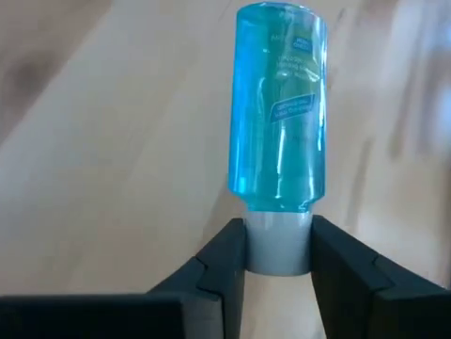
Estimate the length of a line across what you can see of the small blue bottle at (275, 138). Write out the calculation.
Physical span ≈ 3.0 cm
Endpoints: (231, 138), (325, 140)
Apparent span = √((325 - 231)² + (140 - 138)²) = 94 px
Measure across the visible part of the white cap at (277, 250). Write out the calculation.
Physical span ≈ 1.9 cm
Endpoints: (277, 275), (278, 212)
Apparent span = √((278 - 277)² + (275 - 212)²) = 63 px
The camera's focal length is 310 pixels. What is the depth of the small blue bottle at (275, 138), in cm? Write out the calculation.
Distance from the camera = focal length · physical span / apparent span = 310 · 3.0 / 94 = 9.9 cm
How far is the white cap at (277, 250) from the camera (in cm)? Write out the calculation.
Distance from the camera = focal length · physical span / apparent span = 310 · 1.9 / 63 = 9.3 cm
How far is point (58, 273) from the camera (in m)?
0.113
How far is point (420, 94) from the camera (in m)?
0.271
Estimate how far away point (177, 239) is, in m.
0.139
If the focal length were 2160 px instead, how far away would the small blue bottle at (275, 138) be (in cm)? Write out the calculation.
Distance from the camera = focal length · physical span / apparent span = 2160 · 3.0 / 94 = 68.9 cm
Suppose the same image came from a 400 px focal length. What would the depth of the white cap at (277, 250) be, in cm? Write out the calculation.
Distance from the camera = focal length · physical span / apparent span = 400 · 1.9 / 63 = 12.1 cm
